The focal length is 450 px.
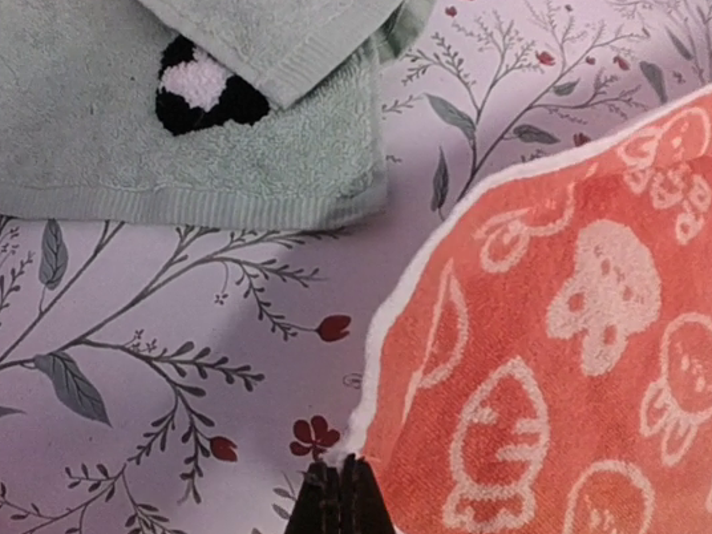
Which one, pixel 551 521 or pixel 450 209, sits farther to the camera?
pixel 450 209

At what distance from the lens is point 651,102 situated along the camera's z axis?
8.12 inches

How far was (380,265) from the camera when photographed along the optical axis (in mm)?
164

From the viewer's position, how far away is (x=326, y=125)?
0.162 metres

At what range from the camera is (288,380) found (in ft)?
0.490

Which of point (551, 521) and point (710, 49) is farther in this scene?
point (710, 49)

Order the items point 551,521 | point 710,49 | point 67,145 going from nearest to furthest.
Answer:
1. point 551,521
2. point 67,145
3. point 710,49

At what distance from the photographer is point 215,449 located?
0.459ft

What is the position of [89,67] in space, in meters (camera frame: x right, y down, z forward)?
(-0.121, -0.091, 0.168)

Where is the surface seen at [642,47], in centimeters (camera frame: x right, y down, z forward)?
(18.1, -13.4, 22.1)

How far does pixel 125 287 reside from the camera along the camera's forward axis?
0.153 m

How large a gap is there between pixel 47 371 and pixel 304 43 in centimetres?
15.8

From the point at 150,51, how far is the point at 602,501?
26.2cm

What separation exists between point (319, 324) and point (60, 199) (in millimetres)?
117

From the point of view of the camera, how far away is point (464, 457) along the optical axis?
14.2 cm

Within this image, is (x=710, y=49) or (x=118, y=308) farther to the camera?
(x=710, y=49)

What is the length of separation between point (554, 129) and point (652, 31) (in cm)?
14.5

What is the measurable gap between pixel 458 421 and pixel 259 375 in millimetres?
70

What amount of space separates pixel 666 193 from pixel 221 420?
0.712 feet

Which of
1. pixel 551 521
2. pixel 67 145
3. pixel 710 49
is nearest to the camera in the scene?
pixel 551 521

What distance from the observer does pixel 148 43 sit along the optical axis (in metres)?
0.166

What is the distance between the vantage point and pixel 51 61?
0.547 feet

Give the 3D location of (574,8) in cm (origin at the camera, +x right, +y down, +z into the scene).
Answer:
(13.5, -15.5, 22.3)
